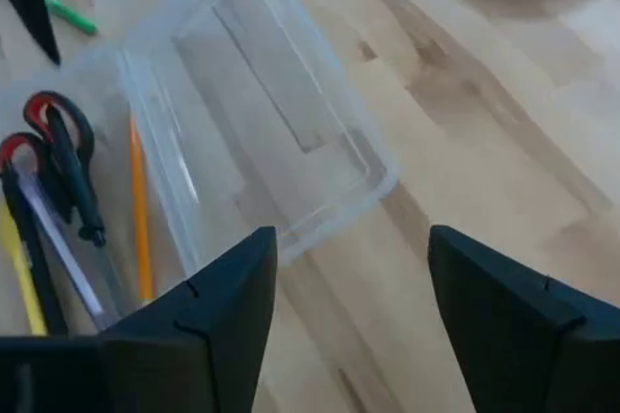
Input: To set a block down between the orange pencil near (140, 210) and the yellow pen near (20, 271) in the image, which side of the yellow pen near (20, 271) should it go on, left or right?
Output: Right.
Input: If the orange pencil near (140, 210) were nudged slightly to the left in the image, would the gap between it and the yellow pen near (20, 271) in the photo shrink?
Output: Yes.
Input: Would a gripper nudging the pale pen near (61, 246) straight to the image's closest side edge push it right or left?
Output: Left.
